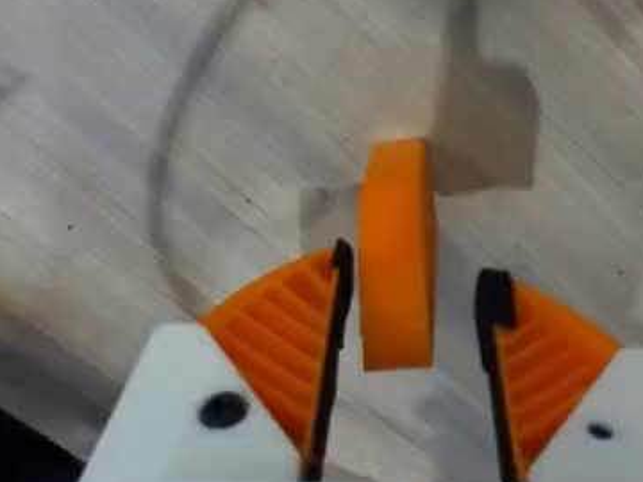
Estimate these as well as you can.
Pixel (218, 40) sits 0.24 metres from the camera.
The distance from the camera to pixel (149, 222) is 0.27 metres.
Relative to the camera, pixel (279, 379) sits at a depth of 0.16 metres.
